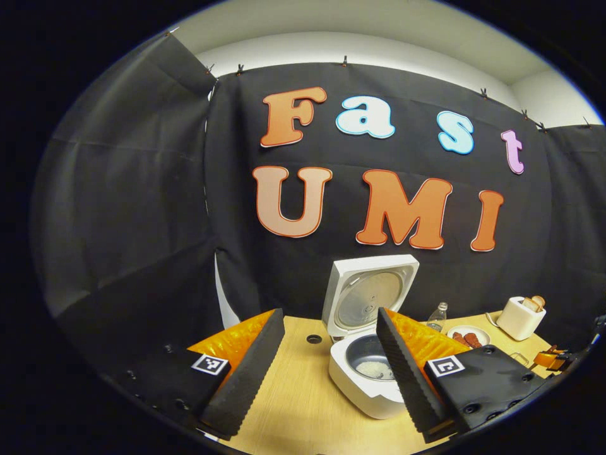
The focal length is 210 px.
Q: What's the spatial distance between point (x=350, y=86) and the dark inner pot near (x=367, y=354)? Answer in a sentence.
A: The actual distance between point (x=350, y=86) and the dark inner pot near (x=367, y=354) is close to 1117 mm.
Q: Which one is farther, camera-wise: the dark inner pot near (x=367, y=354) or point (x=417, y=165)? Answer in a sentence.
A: Seen from the camera, of the dark inner pot near (x=367, y=354) and point (x=417, y=165) the further one is point (x=417, y=165).
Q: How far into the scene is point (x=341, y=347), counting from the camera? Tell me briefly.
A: Looking through the camera, point (x=341, y=347) is about 403 mm away.
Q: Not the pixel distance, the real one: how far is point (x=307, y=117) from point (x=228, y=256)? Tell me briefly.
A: As the crow flies, point (x=307, y=117) to point (x=228, y=256) is 794 mm.
